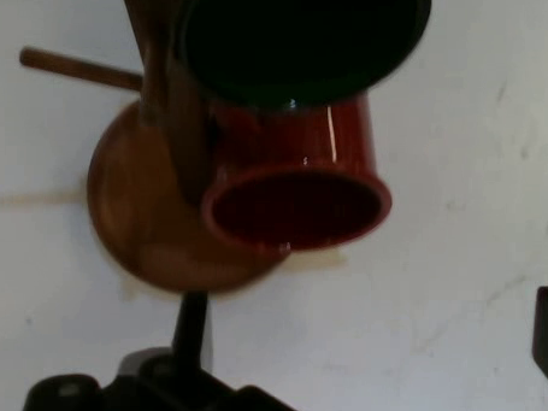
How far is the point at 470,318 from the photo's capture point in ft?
1.477

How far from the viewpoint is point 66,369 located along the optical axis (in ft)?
1.454

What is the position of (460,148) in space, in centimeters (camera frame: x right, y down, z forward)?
(12.4, -3.8, 49.4)

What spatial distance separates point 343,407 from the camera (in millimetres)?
432

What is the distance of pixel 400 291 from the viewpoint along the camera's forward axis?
1.501ft

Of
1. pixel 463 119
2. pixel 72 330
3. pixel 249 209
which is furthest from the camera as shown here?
pixel 463 119

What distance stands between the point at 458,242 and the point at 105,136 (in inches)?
9.51

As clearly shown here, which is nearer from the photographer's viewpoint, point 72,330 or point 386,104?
point 72,330

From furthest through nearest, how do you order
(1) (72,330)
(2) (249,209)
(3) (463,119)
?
(3) (463,119) → (1) (72,330) → (2) (249,209)

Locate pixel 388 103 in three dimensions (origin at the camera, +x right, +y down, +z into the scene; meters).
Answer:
(0.079, -0.071, 0.509)

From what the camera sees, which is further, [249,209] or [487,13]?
[487,13]

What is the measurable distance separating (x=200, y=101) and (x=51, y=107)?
202mm

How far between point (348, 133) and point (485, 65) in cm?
20.0

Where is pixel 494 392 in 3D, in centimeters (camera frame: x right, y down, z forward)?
(12.6, 10.7, 43.4)

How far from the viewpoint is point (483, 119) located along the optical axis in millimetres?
502

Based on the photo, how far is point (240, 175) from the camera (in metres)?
0.357

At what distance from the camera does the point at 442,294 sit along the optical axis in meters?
0.456

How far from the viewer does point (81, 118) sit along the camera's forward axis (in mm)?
512

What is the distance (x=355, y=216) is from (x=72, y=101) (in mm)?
237

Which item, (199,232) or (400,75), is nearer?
(199,232)

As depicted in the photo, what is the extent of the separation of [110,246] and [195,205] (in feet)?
0.199

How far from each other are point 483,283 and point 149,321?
20.7cm

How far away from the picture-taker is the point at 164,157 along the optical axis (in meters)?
0.482
